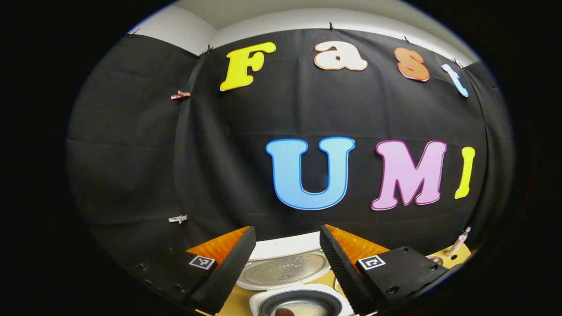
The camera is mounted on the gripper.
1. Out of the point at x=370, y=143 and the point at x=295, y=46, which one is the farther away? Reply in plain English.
That would be the point at x=295, y=46.
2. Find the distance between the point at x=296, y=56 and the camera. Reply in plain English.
56.2 centimetres.
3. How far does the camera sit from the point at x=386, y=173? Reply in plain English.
Estimated at 46.3 centimetres.
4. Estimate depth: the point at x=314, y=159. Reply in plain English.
55.0 centimetres from the camera.
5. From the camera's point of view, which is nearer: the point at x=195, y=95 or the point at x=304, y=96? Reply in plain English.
The closer one is the point at x=304, y=96.
